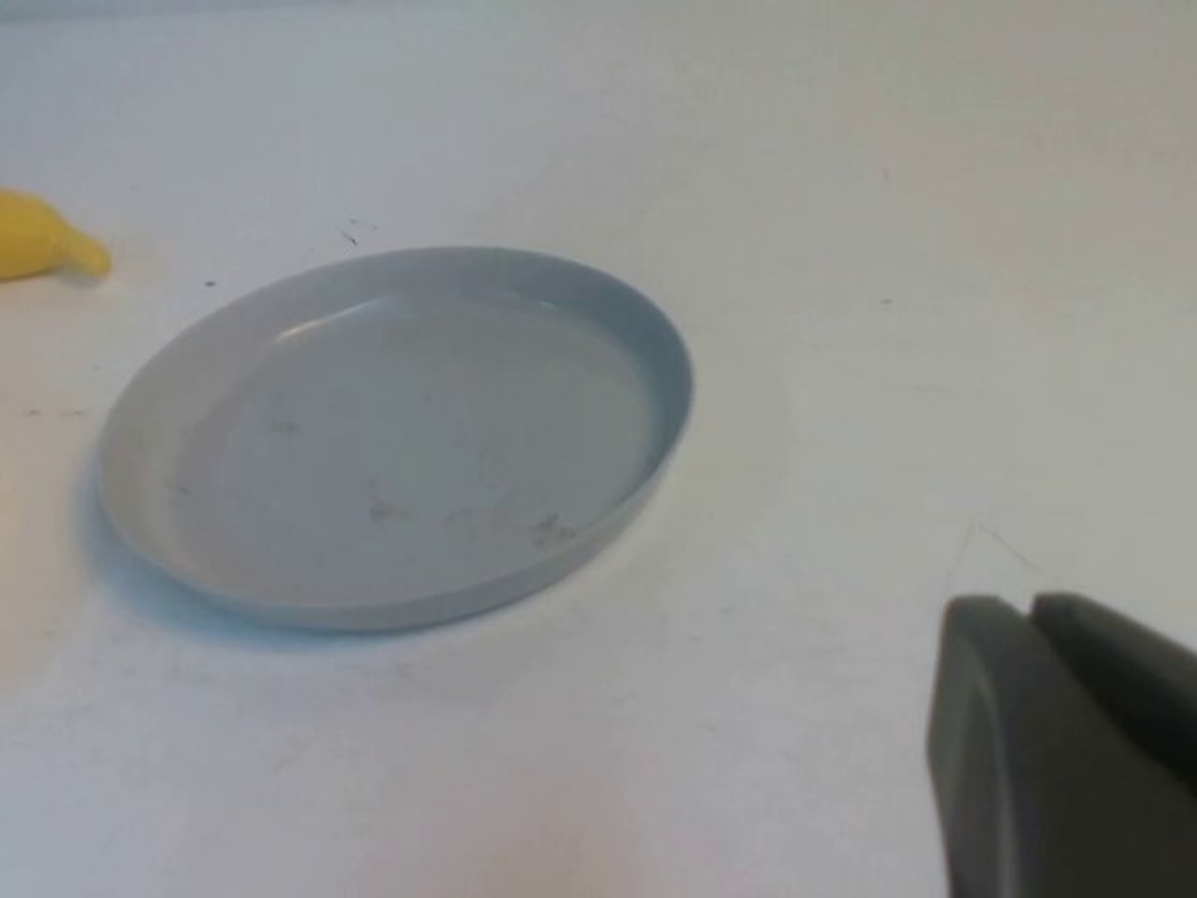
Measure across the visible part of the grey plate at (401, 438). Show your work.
Physical size ≈ 19.0 cm
Opposite edges: (103, 438), (677, 438)
Size in pixels = 677 - 103 = 574 px
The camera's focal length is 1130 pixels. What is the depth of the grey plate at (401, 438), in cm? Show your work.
Distance = focal length · physical size / size in pixels = 1130 · 19.0 / 574 = 37.4 cm
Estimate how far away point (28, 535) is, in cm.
37.2
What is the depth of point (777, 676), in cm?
30.3
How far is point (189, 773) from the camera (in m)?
0.296
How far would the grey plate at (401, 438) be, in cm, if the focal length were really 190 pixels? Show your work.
Distance = focal length · physical size / size in pixels = 190 · 19.0 / 574 = 6.3 cm
